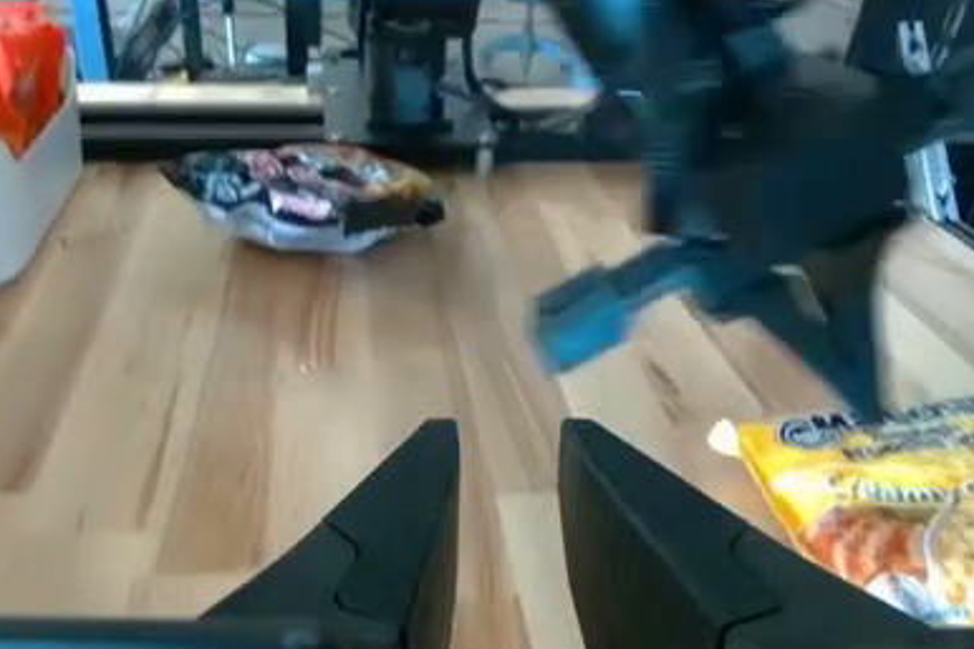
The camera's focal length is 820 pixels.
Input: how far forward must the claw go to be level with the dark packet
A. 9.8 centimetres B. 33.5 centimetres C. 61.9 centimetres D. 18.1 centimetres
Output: B. 33.5 centimetres
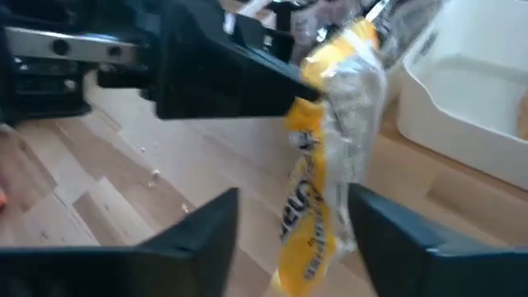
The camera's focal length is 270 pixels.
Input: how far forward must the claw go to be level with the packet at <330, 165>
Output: 1.0 centimetres.
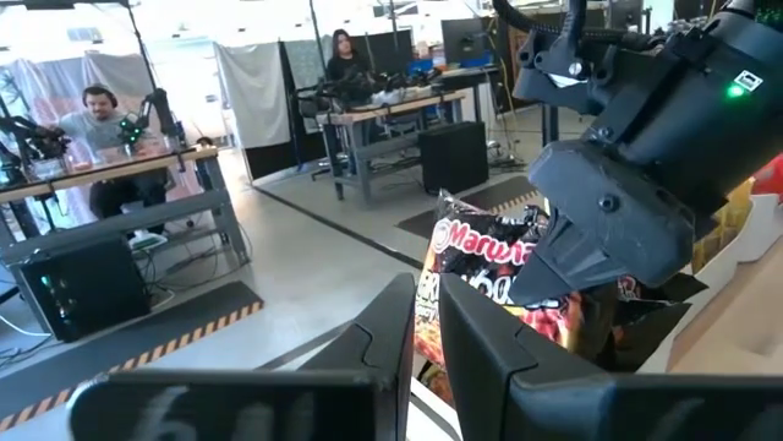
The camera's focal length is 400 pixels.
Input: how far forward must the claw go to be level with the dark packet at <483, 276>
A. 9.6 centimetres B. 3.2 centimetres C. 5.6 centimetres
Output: A. 9.6 centimetres
